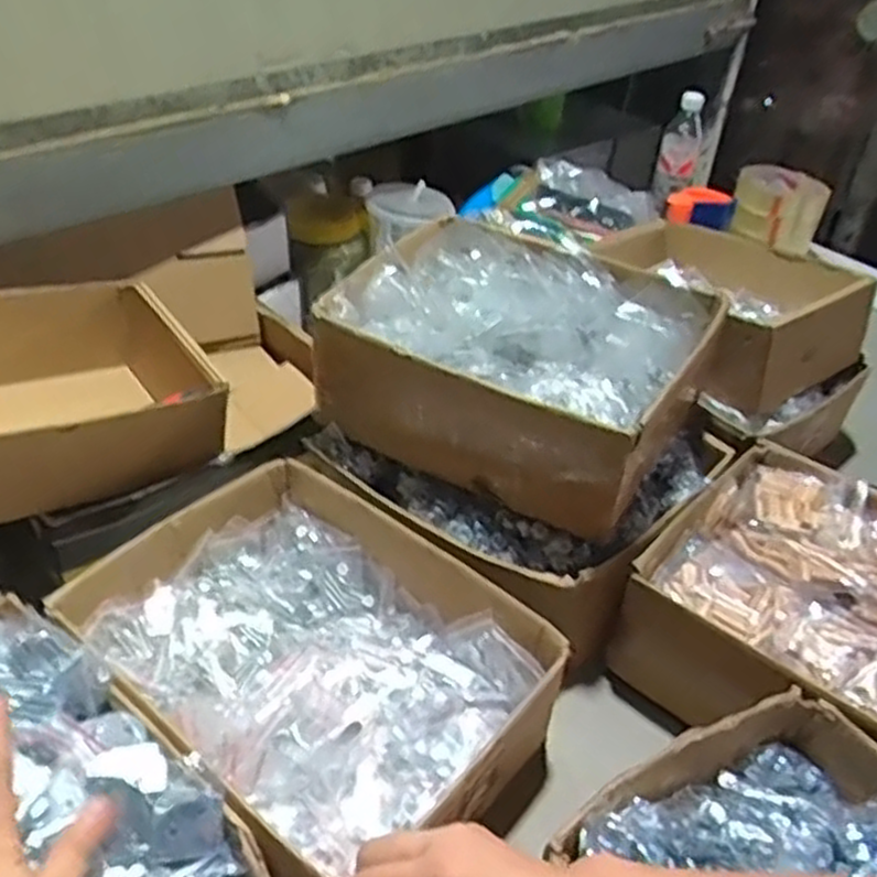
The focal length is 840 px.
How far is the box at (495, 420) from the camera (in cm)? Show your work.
Endpoints: (325, 295), (677, 431)
Physical span: about 35.9 cm
Apparent span = sqrt((677 - 325)^2 + (431 - 295)^2) = 377 px
Distance = focal length * physical span / apparent span = 840 * 35.9 / 377 = 80.0 cm
